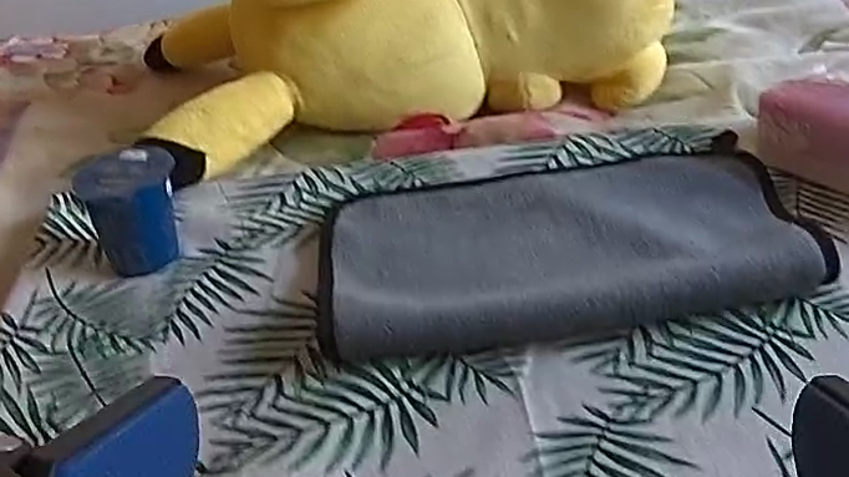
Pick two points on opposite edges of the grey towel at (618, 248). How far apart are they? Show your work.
True span ≈ 29.1 cm
Opposite edges: (318, 290), (817, 222)
Apparent span = sqrt((817 - 318)^2 + (290 - 222)^2) = 504 px
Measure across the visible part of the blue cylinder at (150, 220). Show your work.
True span ≈ 8.0 cm
Opposite edges: (115, 152), (172, 262)
Apparent span = sqrt((172 - 115)^2 + (262 - 152)^2) = 124 px
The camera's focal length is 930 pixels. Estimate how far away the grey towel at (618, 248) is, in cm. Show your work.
Distance = focal length * true span / apparent span = 930 * 29.1 / 504 = 53.7 cm
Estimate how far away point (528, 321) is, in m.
0.488
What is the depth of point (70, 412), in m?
0.450
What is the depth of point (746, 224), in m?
0.562
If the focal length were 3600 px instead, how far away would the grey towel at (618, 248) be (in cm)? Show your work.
Distance = focal length * true span / apparent span = 3600 * 29.1 / 504 = 207.9 cm
